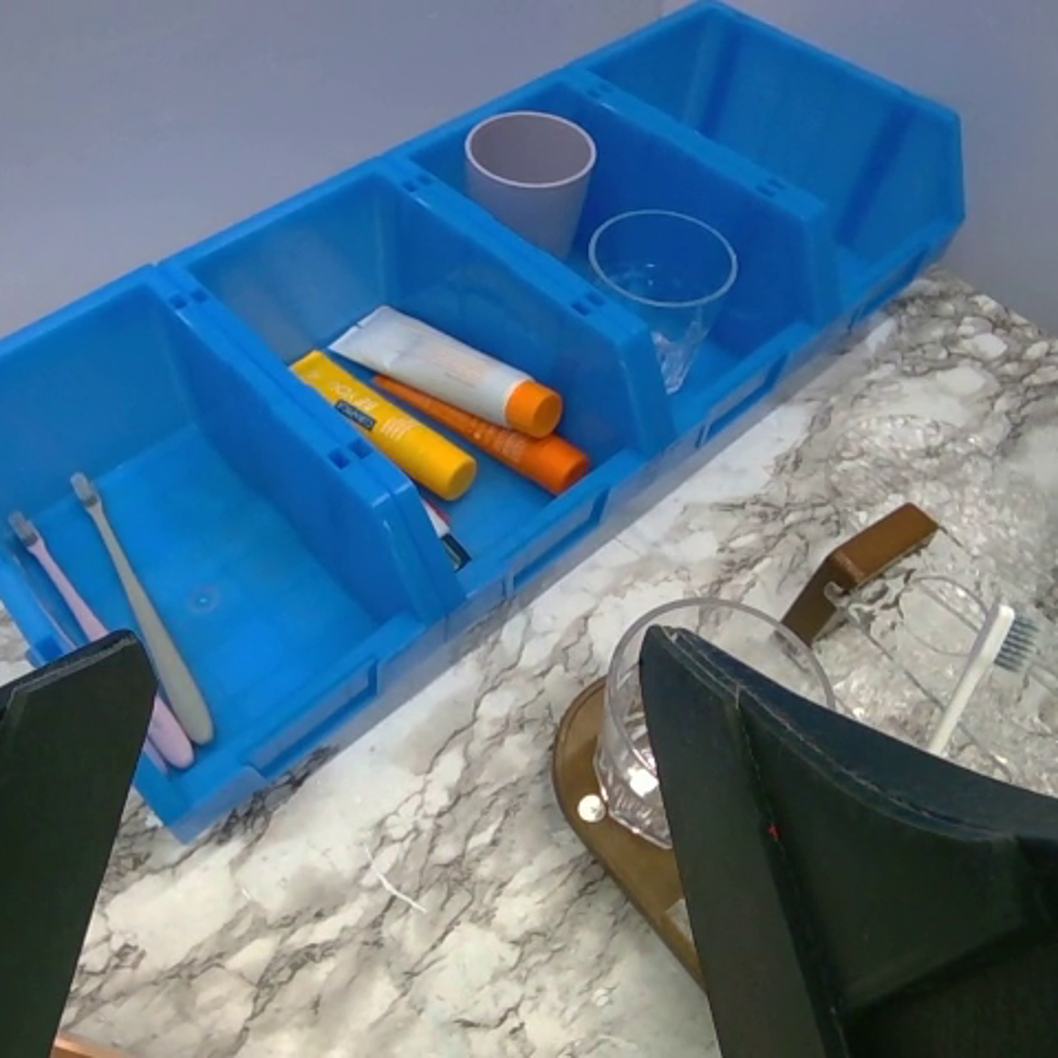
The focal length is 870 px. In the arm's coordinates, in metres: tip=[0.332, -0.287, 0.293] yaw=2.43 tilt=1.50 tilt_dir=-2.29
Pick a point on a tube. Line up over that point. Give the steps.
Tube: pixel (391, 342)
Going straight down, the gripper lands at: (415, 956)
Offset right in the image: about -0.015 m
Offset up in the image: about 0.345 m
Image right, in the arm's axes = (cos(yaw), sin(yaw)) = (cos(2.43), sin(2.43)) = (-0.757, 0.653)
Image up, in the arm's axes = (-sin(yaw), cos(yaw)) = (-0.653, -0.757)
Move = offset right * image right + offset up * image up = -0.015 * (-0.757, 0.653) + 0.345 * (-0.653, -0.757) = (-0.214, -0.271) m
Target = tip + move = (0.332, -0.287) + (-0.214, -0.271) = (0.118, -0.558) m
Distance to move = sqrt((-0.214)^2 + (-0.271)^2) = 0.345 m
Lined up before moving (within 0.02 m)? 0.345 >= 0.02, so no
